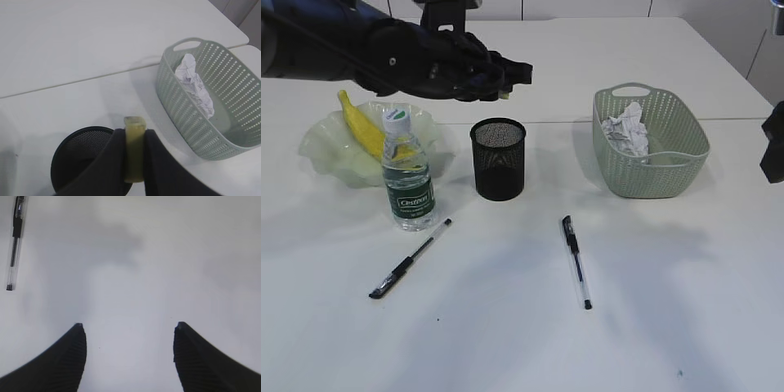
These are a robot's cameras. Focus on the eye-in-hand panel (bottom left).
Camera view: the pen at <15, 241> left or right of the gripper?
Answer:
The pen at <15, 241>? left.
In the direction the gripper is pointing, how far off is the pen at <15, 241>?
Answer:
Around 22.0 cm to go.
